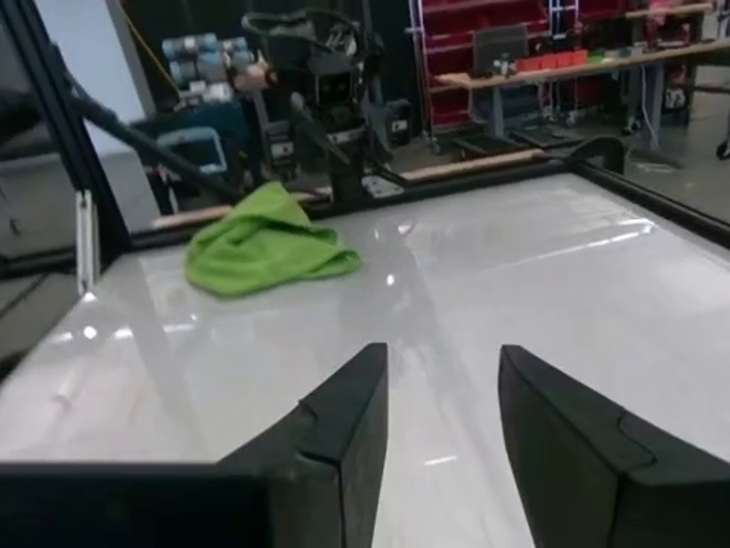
[INFO] measured depth of the point at [502, 329]: 417 mm
[INFO] sensor-to-point at [242, 86] distance: 2429 mm
[INFO] the point at [61, 95] camera distance: 655 mm
